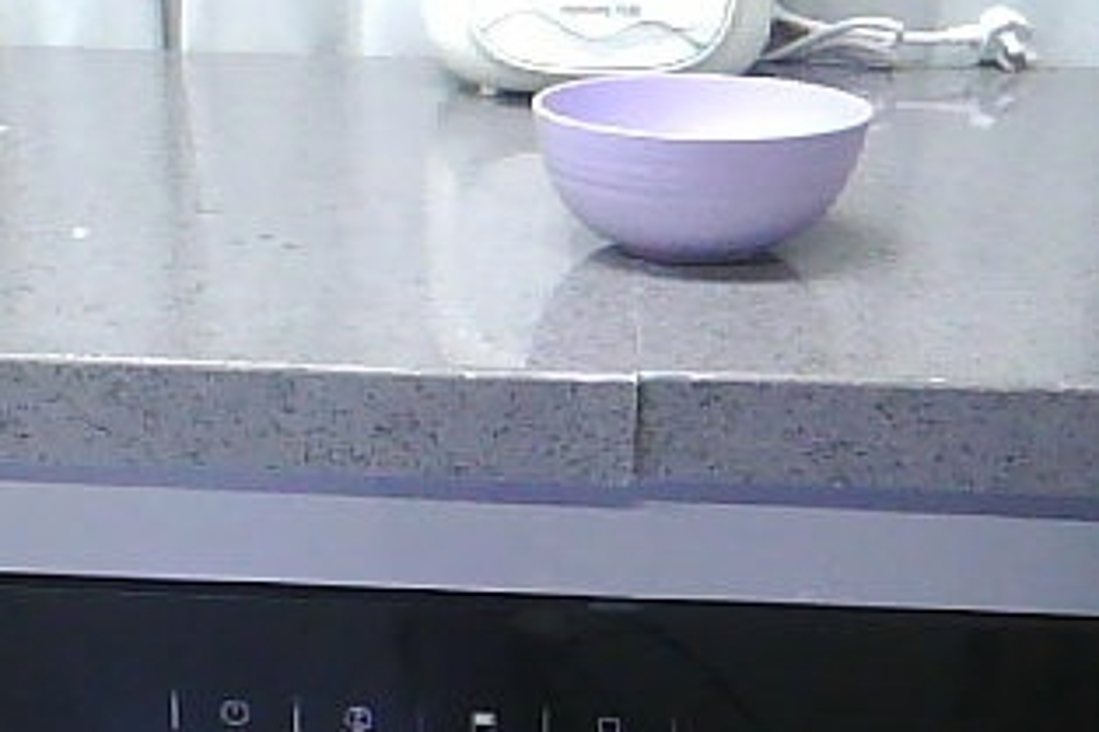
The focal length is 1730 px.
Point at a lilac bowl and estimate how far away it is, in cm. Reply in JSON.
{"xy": [680, 166], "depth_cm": 64.8}
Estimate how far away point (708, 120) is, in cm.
75.1
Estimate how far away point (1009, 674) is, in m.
0.623
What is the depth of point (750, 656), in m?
0.631
